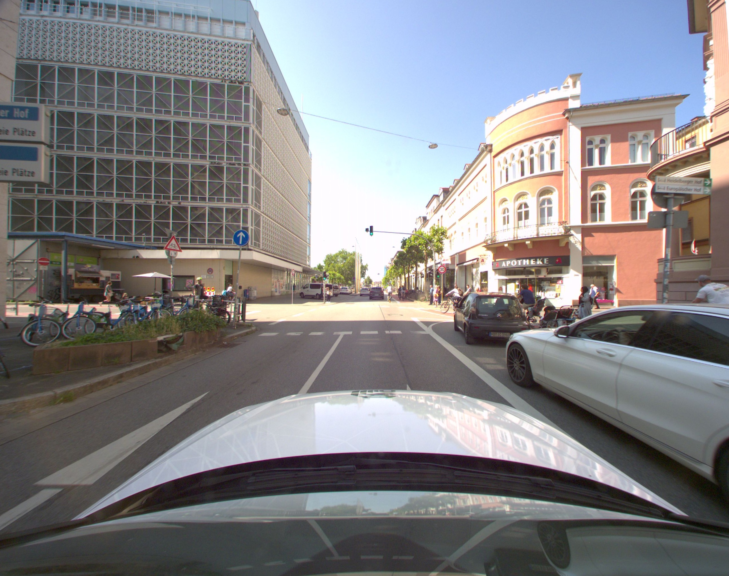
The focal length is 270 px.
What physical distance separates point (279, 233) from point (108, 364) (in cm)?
3312

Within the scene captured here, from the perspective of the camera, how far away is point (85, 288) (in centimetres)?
2112

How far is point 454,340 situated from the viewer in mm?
7976

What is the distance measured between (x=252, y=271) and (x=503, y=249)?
83.5ft

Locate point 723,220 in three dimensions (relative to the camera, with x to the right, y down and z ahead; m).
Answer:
(10.31, -1.89, 7.95)

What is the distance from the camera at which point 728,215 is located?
786cm

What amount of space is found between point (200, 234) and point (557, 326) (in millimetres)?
30945

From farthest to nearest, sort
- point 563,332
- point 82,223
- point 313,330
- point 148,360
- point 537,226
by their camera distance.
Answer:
point 82,223
point 537,226
point 313,330
point 148,360
point 563,332

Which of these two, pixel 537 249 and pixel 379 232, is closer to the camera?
pixel 537 249

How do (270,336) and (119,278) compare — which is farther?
(119,278)

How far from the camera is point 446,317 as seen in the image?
13833 mm

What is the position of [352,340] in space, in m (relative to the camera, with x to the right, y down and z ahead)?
(-0.48, 1.54, 7.88)

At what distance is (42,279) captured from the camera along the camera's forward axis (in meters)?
19.9

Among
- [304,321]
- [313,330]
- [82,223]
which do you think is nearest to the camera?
[313,330]

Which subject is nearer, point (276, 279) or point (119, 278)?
point (119, 278)

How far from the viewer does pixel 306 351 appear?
6.88 m

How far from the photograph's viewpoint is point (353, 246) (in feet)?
171

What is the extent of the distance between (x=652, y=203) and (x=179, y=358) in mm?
10314

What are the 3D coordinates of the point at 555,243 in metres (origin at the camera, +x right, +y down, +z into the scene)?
(13.36, -3.06, 19.67)

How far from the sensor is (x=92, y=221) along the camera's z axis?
85.0ft

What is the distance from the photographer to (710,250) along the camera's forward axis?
26.9ft

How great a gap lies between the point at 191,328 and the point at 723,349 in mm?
8399

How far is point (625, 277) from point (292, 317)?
22.1 metres
